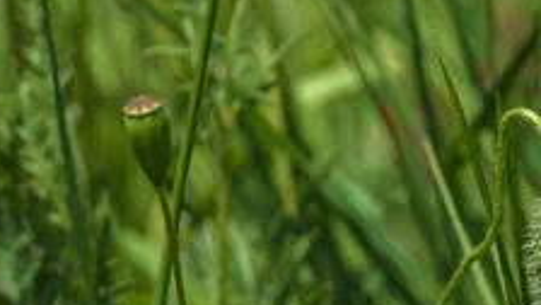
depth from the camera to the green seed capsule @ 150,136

Approx. 49.8 centimetres

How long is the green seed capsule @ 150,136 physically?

Approx. 1.6 centimetres

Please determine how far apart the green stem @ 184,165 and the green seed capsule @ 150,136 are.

Approx. 1.2 centimetres

